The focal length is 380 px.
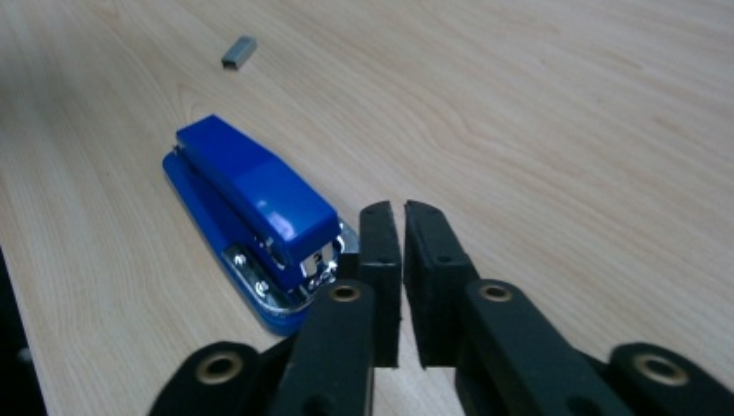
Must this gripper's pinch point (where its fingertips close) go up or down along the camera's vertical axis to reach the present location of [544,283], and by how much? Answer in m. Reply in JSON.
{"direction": "down", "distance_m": 0.029}

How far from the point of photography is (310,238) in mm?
133

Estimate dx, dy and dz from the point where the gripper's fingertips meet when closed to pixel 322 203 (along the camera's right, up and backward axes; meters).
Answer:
(-0.025, 0.008, -0.025)

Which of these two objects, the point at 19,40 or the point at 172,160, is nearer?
the point at 172,160

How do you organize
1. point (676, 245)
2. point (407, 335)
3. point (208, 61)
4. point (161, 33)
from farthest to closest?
point (161, 33) > point (208, 61) > point (676, 245) > point (407, 335)

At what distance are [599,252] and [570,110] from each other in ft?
0.380

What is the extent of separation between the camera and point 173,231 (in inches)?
7.75

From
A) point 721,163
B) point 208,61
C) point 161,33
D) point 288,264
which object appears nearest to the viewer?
point 288,264

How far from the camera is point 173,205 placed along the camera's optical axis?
0.681 ft

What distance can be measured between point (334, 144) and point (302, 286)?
108 millimetres

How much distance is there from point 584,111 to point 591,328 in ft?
0.521

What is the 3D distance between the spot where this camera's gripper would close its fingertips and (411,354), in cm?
7.2

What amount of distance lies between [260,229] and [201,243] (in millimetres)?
68

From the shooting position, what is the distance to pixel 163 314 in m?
0.169

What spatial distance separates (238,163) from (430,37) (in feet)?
0.765

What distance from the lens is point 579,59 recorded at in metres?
0.296

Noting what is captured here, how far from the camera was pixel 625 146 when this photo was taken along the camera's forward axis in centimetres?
23.4

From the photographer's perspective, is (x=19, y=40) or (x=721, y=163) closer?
(x=721, y=163)

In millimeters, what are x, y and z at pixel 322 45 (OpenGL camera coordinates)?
(-36, 133, -310)

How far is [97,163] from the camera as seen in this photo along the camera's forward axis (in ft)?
0.748

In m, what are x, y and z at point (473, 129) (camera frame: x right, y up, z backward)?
(0.070, 0.051, -0.245)

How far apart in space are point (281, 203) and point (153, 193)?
0.118 meters

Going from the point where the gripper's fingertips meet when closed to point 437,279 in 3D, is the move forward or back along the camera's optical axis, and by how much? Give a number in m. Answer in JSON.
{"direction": "back", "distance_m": 0.045}

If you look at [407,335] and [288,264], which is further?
[407,335]

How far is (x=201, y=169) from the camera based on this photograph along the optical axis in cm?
17.8

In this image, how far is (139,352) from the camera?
0.521 ft

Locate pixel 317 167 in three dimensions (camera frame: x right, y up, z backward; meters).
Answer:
(-0.029, 0.024, -0.225)
